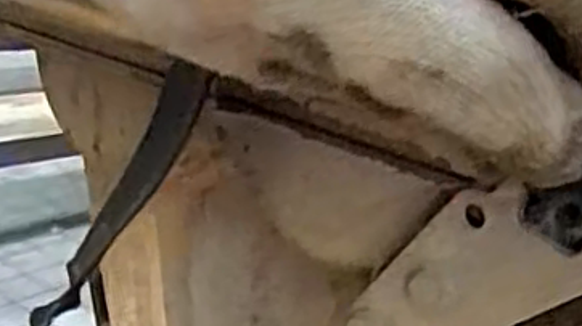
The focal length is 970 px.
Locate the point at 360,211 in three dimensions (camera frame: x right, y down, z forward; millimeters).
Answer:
(21, 14, 290)

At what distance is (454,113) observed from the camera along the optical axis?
18.5 centimetres

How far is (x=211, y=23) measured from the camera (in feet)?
0.652

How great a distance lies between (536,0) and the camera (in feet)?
0.584

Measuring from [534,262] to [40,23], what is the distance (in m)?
0.200

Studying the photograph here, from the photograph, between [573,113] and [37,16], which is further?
[37,16]

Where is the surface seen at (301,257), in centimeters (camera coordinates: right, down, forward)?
(0.4, 3.5, 36.3)

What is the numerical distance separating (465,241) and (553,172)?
5.0 centimetres

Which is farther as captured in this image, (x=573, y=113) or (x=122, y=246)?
(x=122, y=246)

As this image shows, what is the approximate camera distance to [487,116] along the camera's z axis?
0.185 m

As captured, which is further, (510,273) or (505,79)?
(510,273)

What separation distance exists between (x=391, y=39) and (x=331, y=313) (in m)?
0.195

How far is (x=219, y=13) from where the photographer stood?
0.193m

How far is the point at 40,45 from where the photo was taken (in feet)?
1.170

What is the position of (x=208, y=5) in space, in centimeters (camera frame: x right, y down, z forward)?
(-1.6, -3.1, 19.1)

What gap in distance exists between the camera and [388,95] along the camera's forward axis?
18.5 centimetres

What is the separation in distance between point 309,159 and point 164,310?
0.427ft

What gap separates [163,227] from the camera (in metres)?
0.384

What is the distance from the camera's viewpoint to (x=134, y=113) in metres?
0.337

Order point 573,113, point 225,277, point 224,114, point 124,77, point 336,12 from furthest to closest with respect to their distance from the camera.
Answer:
point 225,277 > point 124,77 > point 224,114 > point 573,113 > point 336,12

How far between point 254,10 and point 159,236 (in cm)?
21.4

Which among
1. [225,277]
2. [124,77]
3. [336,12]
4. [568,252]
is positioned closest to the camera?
[336,12]
